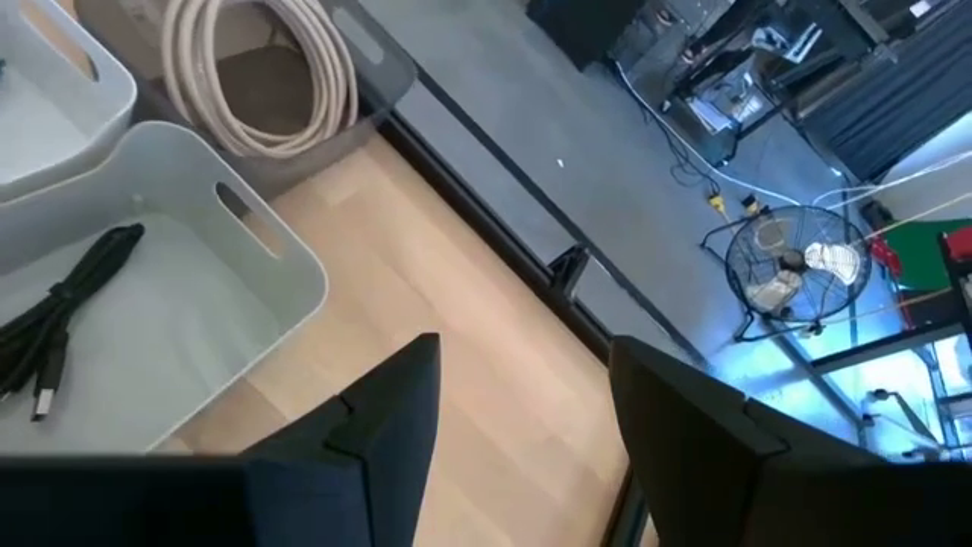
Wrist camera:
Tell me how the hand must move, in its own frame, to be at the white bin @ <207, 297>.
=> left: 18.9 centimetres, down: 7.0 centimetres, forward: 19.3 centimetres
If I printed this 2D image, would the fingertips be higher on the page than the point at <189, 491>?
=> yes
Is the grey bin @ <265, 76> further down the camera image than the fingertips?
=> no
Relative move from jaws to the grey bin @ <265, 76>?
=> left: 19.9 centimetres, up: 6.5 centimetres, forward: 35.5 centimetres
